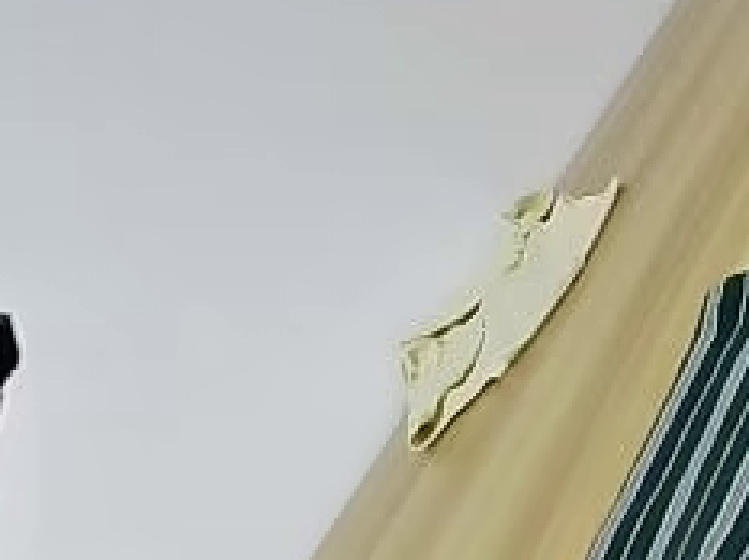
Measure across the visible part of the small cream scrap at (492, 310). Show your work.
True size: about 21.8 cm
Opposite edges: (403, 419), (590, 194)
Apparent size = sqrt((590 - 403)^2 + (419 - 194)^2) = 293 px
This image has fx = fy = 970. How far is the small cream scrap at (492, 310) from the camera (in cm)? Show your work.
Distance = focal length * true size / apparent size = 970 * 21.8 / 293 = 72.2 cm
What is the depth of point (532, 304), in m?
0.661
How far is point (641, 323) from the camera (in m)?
0.484
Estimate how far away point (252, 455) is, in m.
0.718
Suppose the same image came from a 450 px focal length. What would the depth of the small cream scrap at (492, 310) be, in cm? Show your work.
Distance = focal length * true size / apparent size = 450 * 21.8 / 293 = 33.5 cm
